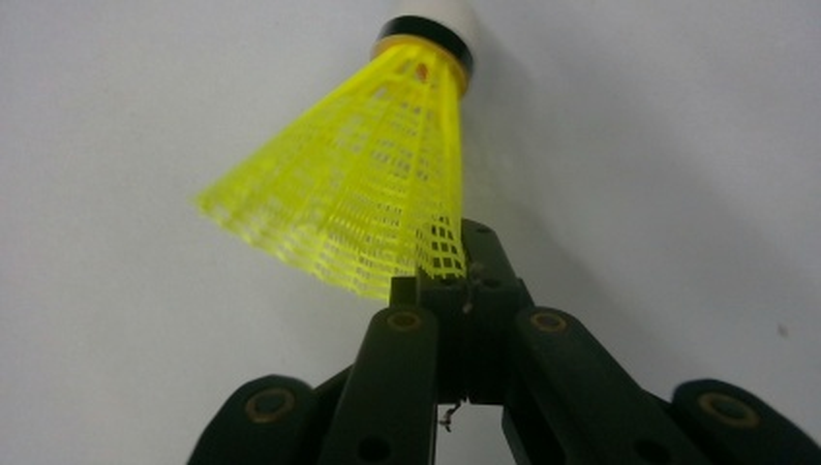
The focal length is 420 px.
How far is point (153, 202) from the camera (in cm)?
14.8
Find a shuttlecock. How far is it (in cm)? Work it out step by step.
Position in the image: (339, 198)
Endpoints: (325, 100), (461, 248)
Span in pixels = sqrt((461 - 325)^2 + (248 - 100)^2) = 201 px
True span: about 4.1 cm
Depth = focal length * true span / span in pixels = 420 * 4.1 / 201 = 8.6 cm
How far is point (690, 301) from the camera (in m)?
0.13
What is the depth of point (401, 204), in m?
0.09
